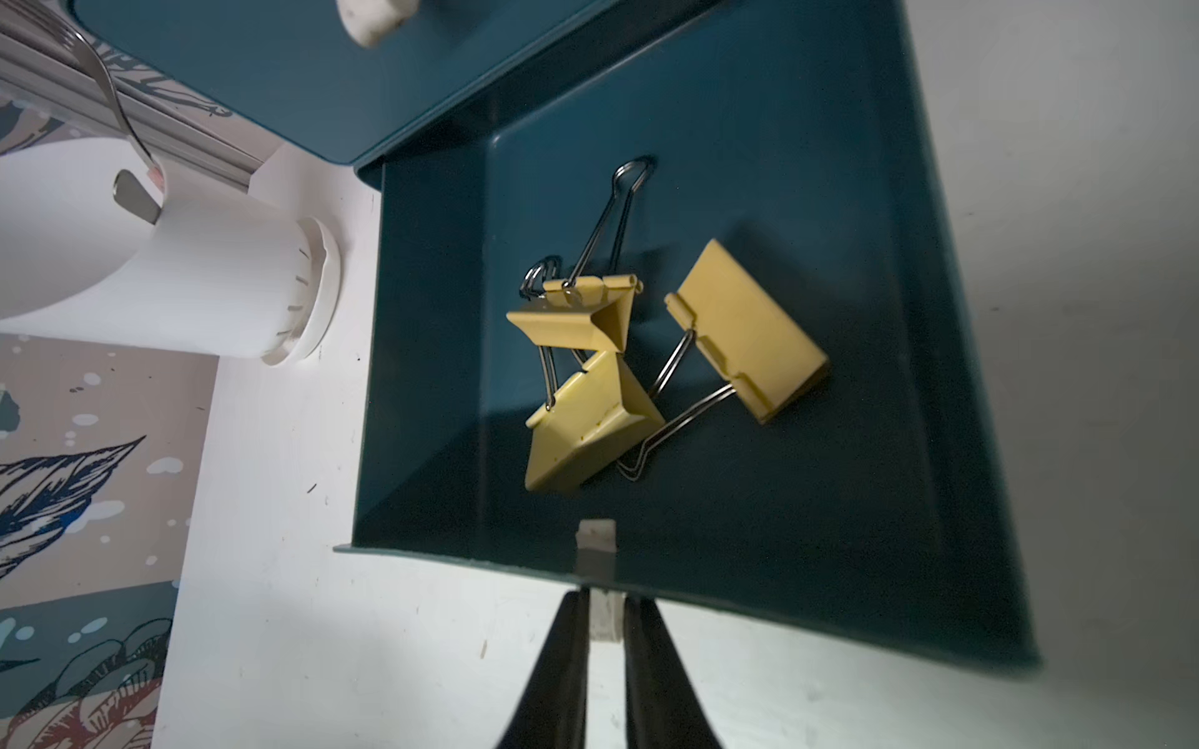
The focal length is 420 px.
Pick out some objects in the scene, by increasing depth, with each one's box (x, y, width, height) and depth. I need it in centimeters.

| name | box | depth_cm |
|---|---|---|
| yellow binder clip | [617, 240, 212, 241] | 12.4 |
| yellow binder clip | [525, 351, 139, 141] | 14.2 |
| yellow binder clip | [506, 275, 136, 78] | 14.2 |

